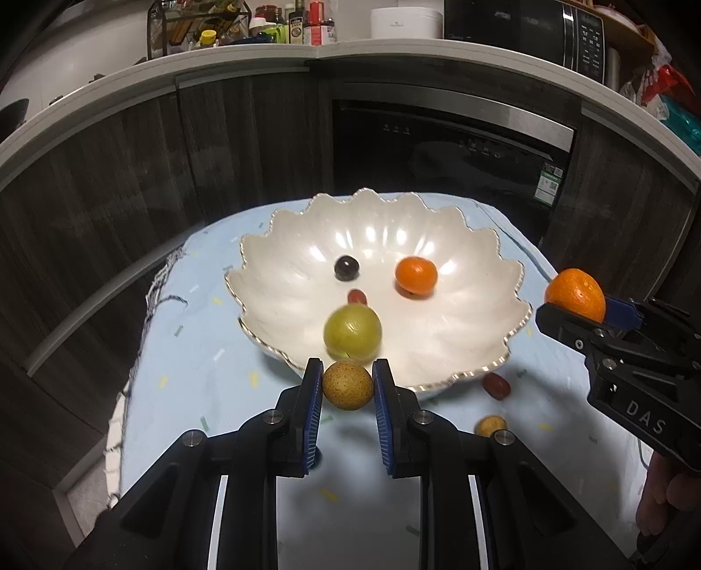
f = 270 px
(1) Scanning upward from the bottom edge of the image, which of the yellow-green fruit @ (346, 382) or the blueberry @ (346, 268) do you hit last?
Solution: The blueberry.
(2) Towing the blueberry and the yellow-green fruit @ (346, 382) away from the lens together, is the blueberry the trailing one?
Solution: No.
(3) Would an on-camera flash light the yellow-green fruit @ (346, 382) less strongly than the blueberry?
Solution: No.
